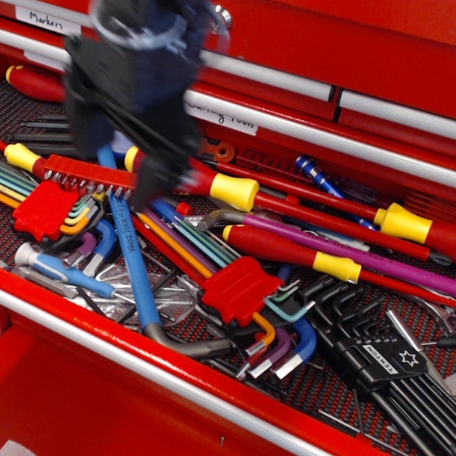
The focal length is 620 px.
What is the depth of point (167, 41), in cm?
26.1
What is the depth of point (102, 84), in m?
0.297
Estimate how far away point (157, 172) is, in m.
0.296
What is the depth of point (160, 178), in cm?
29.8
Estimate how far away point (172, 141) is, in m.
0.288
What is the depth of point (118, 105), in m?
0.295
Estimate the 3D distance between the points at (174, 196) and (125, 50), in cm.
10.3
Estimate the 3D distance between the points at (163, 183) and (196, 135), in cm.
3.0
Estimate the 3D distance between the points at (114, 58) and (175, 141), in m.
0.047
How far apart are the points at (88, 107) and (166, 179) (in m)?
0.065
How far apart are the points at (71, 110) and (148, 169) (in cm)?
6.2
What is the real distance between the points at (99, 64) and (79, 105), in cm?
4.0
